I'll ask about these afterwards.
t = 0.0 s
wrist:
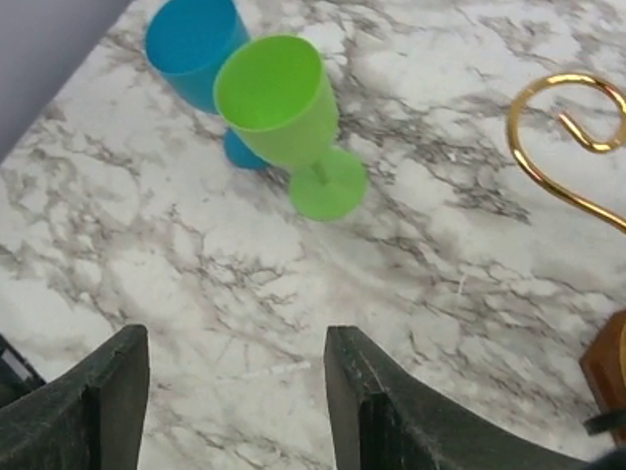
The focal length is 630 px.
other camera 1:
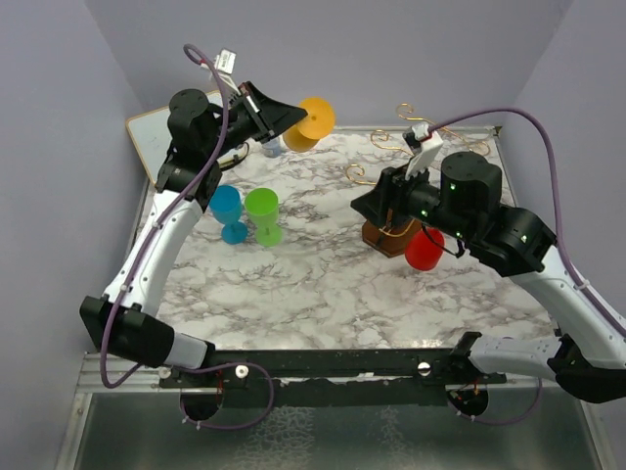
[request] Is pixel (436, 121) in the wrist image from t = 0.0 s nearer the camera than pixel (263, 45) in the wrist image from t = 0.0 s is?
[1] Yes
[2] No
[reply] [2] No
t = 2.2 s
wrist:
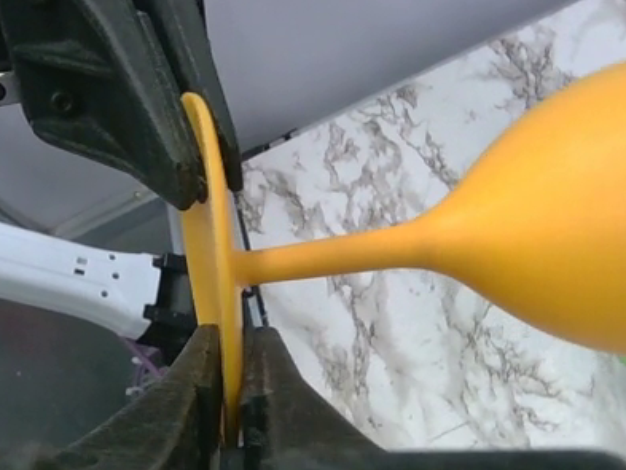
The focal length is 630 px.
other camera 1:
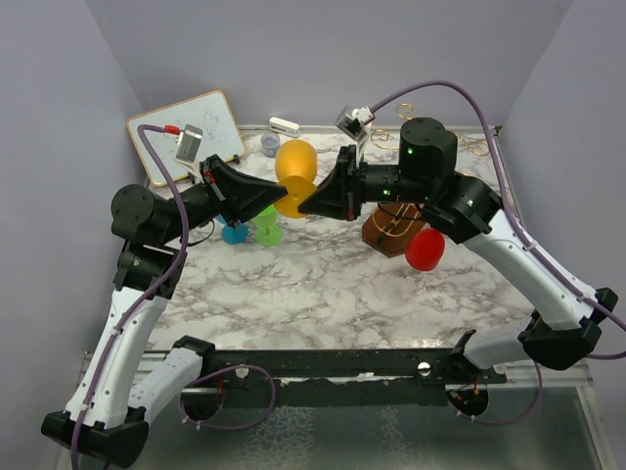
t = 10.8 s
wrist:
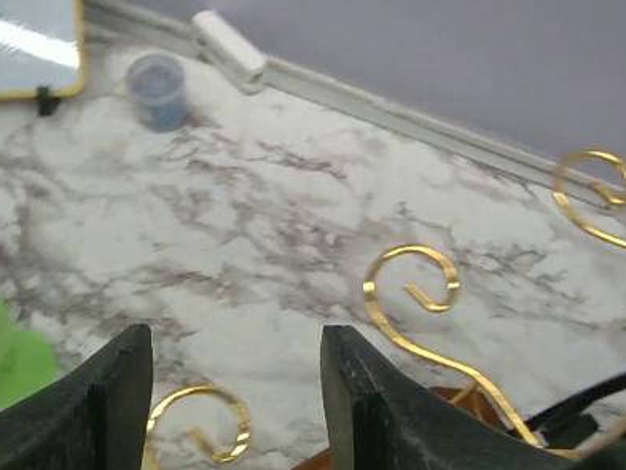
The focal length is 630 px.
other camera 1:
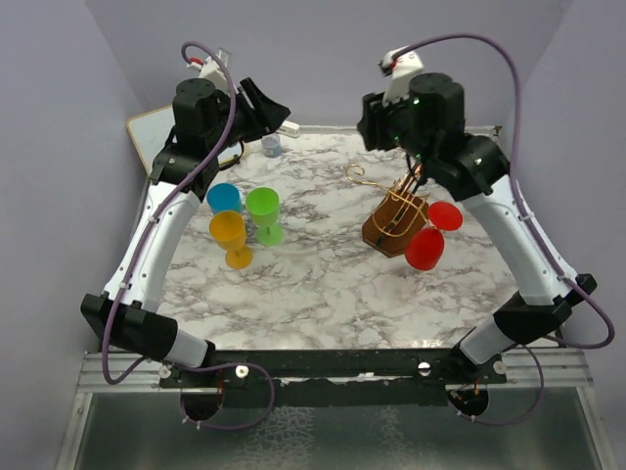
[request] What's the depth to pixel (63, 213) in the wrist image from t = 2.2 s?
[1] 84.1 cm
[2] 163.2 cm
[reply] [1] 84.1 cm
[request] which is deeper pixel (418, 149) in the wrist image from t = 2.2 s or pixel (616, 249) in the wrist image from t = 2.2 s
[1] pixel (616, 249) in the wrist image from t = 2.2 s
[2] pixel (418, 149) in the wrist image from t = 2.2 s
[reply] [2] pixel (418, 149) in the wrist image from t = 2.2 s
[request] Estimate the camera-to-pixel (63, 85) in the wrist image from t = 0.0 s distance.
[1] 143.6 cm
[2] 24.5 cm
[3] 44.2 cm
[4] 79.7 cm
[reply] [4] 79.7 cm
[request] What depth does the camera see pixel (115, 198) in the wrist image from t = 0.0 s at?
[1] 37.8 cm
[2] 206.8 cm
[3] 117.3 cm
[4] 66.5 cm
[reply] [4] 66.5 cm
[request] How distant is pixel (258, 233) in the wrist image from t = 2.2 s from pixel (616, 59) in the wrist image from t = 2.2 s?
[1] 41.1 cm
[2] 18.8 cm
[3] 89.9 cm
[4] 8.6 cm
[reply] [1] 41.1 cm
